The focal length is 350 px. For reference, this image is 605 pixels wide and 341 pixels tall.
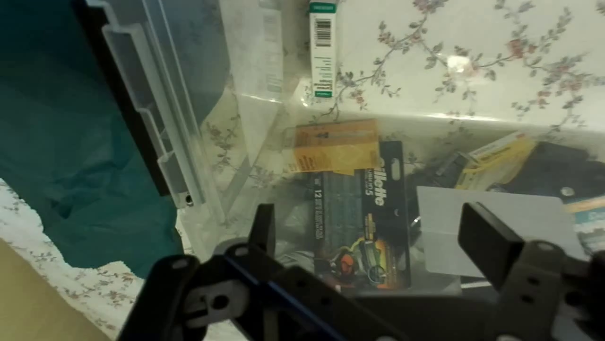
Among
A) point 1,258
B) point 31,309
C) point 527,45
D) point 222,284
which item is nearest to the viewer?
point 222,284

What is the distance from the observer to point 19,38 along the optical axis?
175 mm

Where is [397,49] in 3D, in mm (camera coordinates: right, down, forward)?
(106, -141, 398)

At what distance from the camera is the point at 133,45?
14.4 centimetres

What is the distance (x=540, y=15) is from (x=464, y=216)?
31.9 cm

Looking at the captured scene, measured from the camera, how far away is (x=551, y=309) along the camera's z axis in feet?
0.271

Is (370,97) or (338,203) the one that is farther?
(338,203)

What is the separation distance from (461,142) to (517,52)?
128 mm

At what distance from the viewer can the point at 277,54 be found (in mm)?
411

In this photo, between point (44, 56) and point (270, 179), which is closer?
point (44, 56)

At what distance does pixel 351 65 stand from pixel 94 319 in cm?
96.2

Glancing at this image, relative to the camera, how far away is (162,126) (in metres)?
0.177

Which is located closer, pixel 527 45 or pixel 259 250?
pixel 259 250

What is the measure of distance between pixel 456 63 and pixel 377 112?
0.353 ft

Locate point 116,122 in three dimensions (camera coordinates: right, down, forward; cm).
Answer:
(-11.3, -3.0, 20.7)

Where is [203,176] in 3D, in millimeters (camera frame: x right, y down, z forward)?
(-61, 3, 211)

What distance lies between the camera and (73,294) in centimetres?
84.0

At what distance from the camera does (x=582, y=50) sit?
1.226 ft

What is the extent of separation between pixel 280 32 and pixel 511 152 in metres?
0.329

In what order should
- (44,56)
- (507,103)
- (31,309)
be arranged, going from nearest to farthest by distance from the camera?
(44,56) → (507,103) → (31,309)

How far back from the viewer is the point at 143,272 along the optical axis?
31.0cm

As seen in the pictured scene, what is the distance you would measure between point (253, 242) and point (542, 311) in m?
0.086

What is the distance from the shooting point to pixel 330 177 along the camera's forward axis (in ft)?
1.647
